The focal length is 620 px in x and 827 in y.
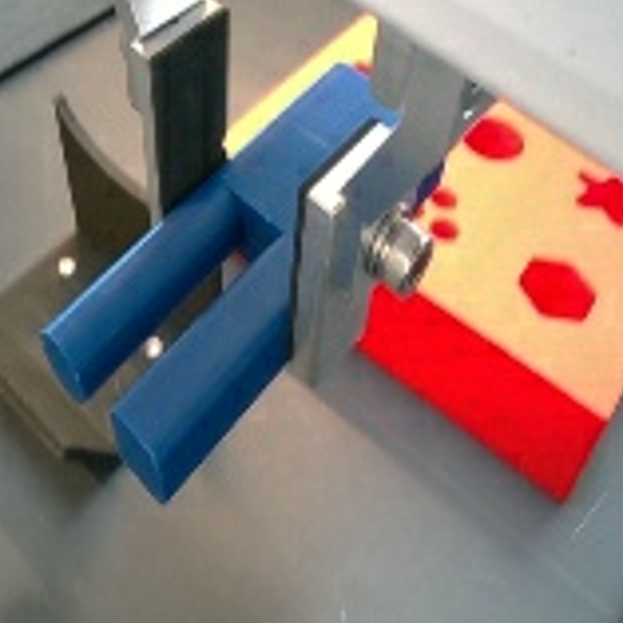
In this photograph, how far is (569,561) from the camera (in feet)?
0.950

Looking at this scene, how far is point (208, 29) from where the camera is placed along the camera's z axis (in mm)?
134

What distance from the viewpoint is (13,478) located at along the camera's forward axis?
0.285 m

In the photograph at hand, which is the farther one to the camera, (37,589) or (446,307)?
(446,307)

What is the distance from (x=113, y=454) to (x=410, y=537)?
14.4 cm

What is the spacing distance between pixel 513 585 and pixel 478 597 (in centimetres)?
1.7

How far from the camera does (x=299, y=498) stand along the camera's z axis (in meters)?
0.295

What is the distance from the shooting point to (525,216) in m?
0.344

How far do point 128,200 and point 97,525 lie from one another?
0.130 metres

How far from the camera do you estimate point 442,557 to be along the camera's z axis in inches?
11.20

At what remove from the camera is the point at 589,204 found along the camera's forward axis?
0.353m

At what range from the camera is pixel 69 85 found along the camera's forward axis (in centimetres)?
48.5

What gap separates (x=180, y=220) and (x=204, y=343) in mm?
29

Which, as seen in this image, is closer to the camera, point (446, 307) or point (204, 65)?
point (204, 65)

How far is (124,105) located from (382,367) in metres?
0.265

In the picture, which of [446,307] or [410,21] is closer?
[410,21]

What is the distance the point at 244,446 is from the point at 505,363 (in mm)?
126

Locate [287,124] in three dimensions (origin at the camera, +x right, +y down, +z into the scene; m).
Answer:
(-0.007, -0.035, 0.162)

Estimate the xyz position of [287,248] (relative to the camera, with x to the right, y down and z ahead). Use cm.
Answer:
(-0.6, -1.0, 14.0)

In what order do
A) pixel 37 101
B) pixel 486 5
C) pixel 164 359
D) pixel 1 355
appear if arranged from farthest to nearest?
pixel 37 101
pixel 1 355
pixel 164 359
pixel 486 5

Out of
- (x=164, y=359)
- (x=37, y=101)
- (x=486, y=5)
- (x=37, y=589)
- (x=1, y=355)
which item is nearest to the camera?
(x=486, y=5)

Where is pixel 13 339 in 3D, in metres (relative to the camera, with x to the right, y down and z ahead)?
(-0.164, 0.011, 0.324)

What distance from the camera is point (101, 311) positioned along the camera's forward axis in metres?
0.130
